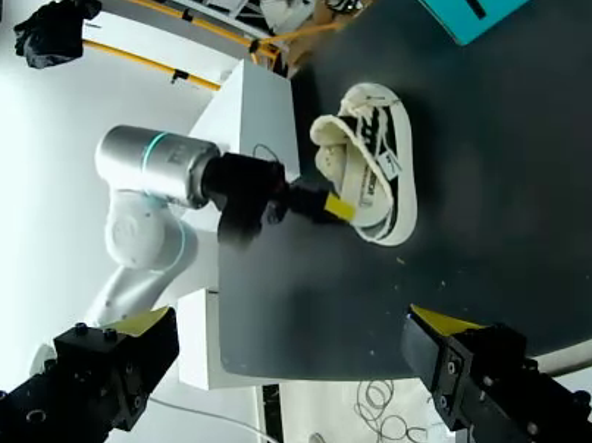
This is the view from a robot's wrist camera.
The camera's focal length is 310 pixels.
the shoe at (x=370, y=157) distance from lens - 36.4 centimetres
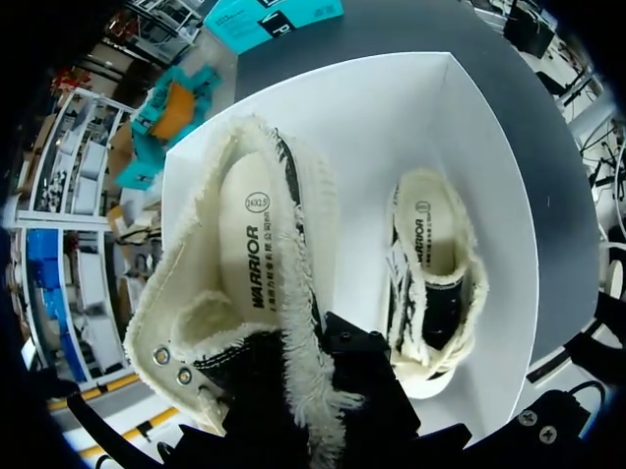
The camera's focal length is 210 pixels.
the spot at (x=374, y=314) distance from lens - 23.1 centimetres
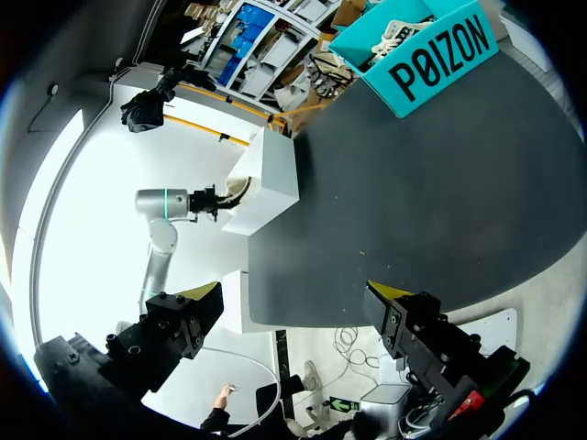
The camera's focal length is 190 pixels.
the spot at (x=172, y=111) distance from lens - 160.4 centimetres
